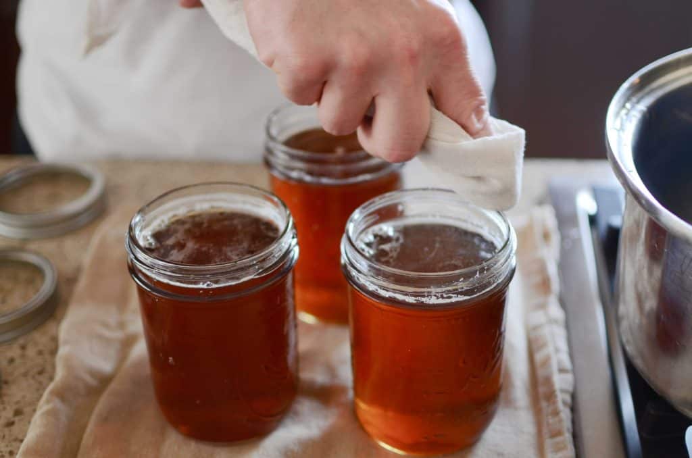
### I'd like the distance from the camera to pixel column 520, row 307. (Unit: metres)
0.721

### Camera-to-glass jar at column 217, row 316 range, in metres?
0.584

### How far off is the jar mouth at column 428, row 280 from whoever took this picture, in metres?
0.569

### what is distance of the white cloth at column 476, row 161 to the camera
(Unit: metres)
0.564

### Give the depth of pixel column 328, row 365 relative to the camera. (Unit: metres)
0.681

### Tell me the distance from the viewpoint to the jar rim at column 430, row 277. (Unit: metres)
0.568

